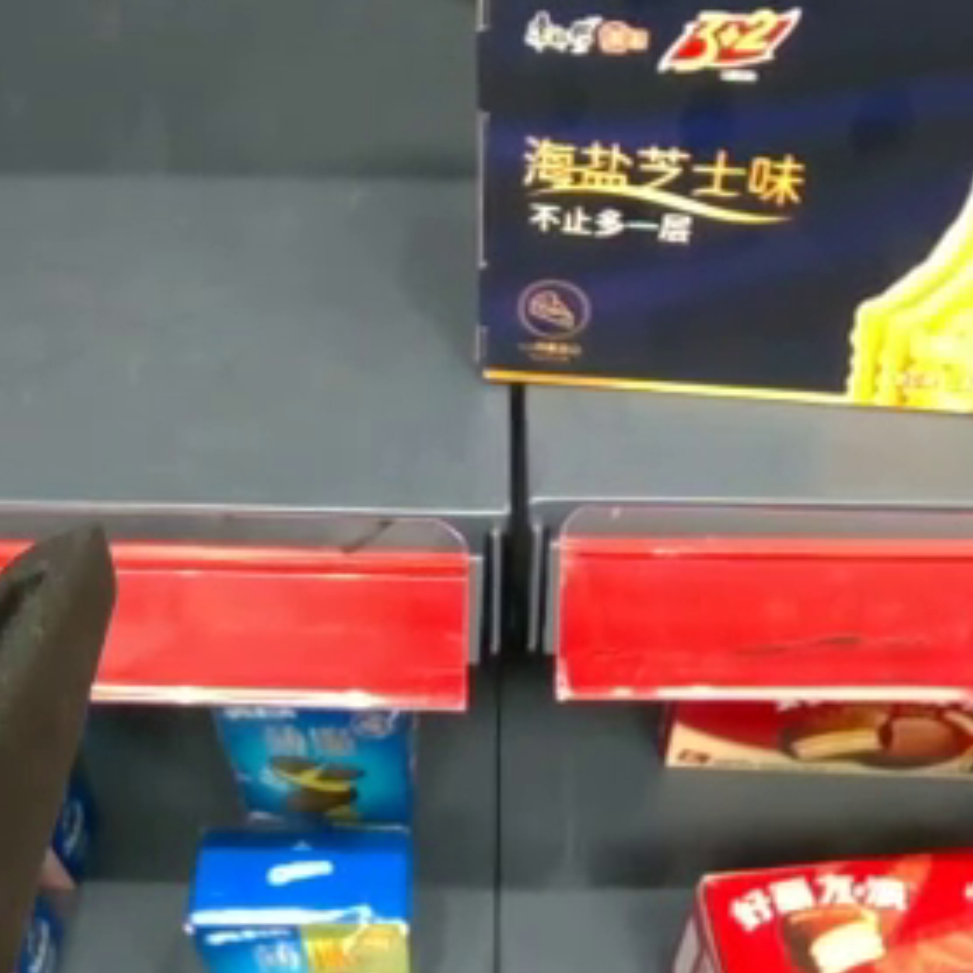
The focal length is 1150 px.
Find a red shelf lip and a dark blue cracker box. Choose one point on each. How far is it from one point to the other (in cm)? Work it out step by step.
Red shelf lip: pixel (323, 624), depth: about 26.5 cm
Dark blue cracker box: pixel (299, 901), depth: about 50.3 cm
Offset across the image: about 13.4 cm
Depth offset = 50.3 - 26.5 = 23.8 cm
Straight-line distance = sqrt(offset across the image^2 + depth offset^2) = sqrt(13.4^2 + 23.8^2) = 27.3 cm
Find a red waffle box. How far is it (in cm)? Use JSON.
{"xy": [908, 953], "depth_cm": 50.4}
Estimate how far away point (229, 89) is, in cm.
38.2
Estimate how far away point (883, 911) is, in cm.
51.6
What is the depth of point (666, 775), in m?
0.684
